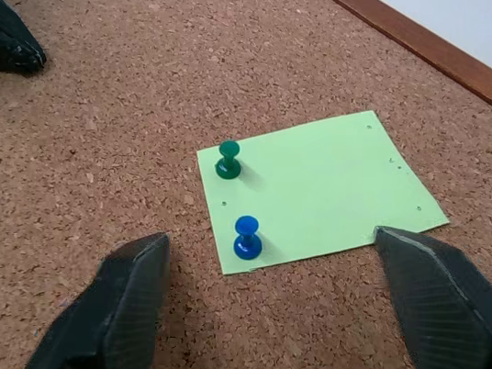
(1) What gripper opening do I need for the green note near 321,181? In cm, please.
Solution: About 7 cm across.
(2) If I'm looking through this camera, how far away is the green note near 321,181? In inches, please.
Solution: That's 5 in.
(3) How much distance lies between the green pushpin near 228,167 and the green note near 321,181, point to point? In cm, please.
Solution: I get 3 cm.
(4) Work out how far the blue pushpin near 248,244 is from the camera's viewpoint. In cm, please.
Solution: Looks like 11 cm.
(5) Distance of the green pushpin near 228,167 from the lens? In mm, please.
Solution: That's 122 mm.
